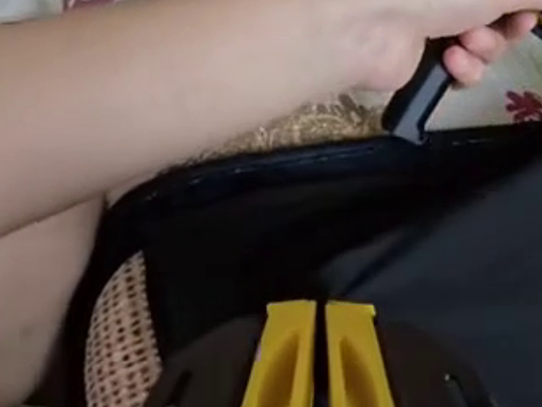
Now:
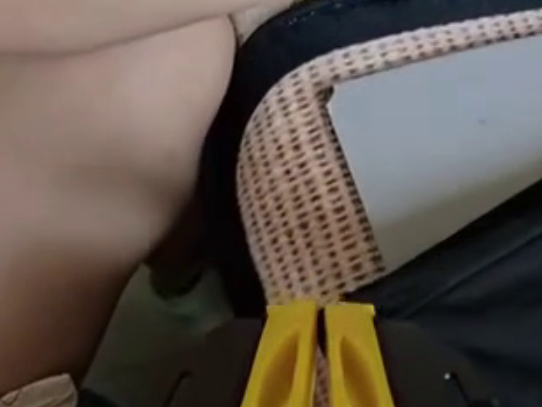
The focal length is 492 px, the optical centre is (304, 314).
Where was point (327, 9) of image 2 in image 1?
[182, 183]
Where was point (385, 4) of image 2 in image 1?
[242, 179]
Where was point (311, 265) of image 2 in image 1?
out of view
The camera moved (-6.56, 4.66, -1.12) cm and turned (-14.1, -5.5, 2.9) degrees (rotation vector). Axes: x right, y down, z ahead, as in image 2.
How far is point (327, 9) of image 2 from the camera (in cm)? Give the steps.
Same point in image 1: (182, 183)
Lens distortion: too large to triangulate
Depth by eye ≈ 26.9 cm
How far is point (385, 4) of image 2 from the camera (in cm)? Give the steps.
Same point in image 1: (242, 179)
Lens distortion: too large to triangulate
Depth by eye ≈ 26.7 cm
